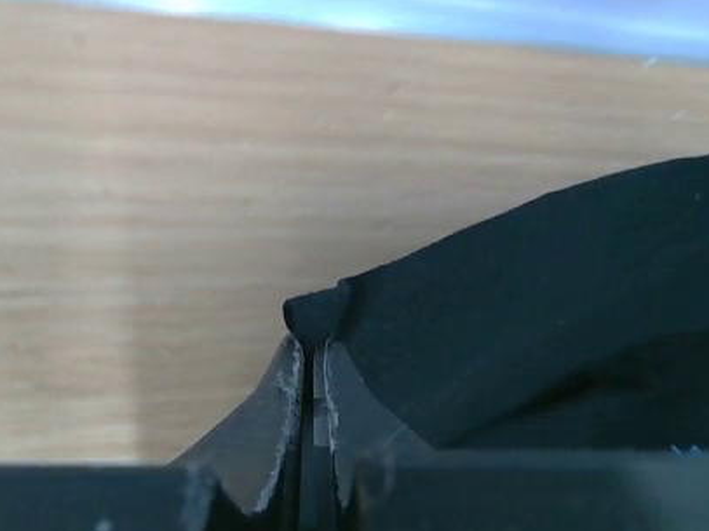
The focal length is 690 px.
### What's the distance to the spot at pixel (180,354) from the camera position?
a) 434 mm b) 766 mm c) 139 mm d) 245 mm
a

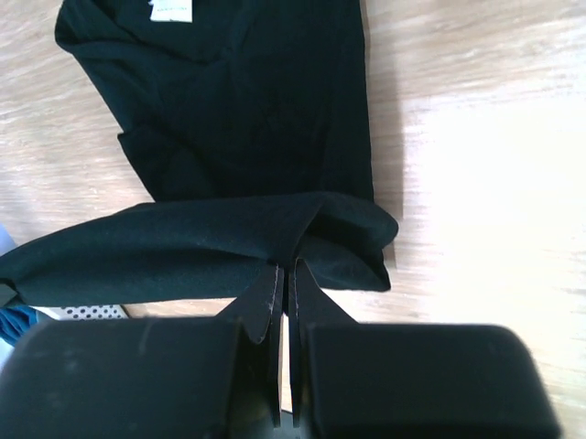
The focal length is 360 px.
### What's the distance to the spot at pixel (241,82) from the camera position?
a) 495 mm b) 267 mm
b

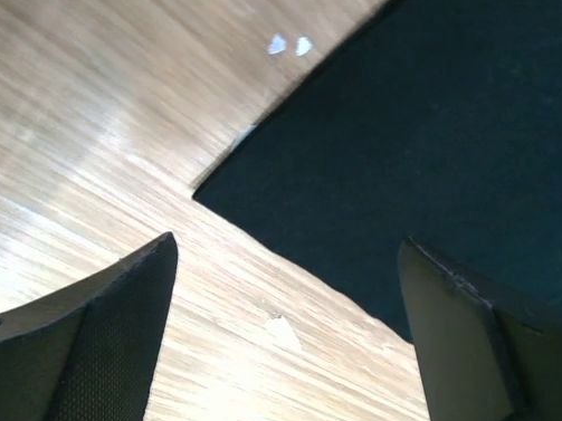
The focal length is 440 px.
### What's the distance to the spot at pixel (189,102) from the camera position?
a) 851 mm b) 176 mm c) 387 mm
b

